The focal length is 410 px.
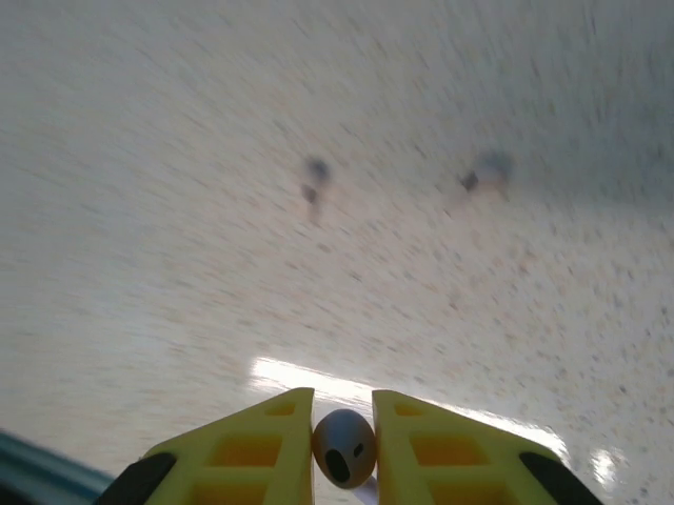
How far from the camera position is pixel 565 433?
19.8 centimetres

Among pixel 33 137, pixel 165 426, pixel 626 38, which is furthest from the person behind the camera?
pixel 33 137

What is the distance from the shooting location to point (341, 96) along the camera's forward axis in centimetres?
22.5

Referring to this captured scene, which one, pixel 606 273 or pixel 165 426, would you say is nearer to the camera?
pixel 606 273

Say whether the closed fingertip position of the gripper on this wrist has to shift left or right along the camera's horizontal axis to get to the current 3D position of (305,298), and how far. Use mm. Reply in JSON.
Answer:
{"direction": "left", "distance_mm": 20}

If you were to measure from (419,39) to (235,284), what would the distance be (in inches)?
6.76

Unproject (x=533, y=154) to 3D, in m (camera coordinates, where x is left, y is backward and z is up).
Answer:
(-0.093, -0.196, 0.049)

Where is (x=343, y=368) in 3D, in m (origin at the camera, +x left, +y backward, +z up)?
(-0.003, -0.234, -0.064)

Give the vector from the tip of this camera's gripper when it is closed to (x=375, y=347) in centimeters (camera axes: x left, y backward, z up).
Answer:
(-1.9, -13.4, -1.5)

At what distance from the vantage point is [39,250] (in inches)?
12.17

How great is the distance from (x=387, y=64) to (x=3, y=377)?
14.82 inches

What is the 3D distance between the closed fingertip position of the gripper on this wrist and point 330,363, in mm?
146

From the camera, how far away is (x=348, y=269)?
9.04 inches

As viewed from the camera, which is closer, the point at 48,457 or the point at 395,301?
the point at 395,301

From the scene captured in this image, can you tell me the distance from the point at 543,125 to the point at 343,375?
0.165 m

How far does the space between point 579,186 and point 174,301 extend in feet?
0.794

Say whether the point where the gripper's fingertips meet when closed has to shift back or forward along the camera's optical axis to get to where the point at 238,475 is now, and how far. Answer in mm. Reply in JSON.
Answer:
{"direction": "back", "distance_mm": 35}

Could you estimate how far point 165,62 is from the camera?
0.857 ft

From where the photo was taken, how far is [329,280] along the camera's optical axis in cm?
23.4

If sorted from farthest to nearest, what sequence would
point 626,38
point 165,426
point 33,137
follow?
point 33,137 → point 165,426 → point 626,38

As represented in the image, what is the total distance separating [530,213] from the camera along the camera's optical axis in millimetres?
198

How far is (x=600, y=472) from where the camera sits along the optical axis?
19.4 cm

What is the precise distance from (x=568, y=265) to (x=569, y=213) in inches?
0.98

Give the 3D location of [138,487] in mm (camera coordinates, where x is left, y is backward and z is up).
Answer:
(27, -55, -31)

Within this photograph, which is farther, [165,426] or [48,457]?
[48,457]

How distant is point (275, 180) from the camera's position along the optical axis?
24.1cm

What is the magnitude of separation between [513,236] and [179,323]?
0.685 feet
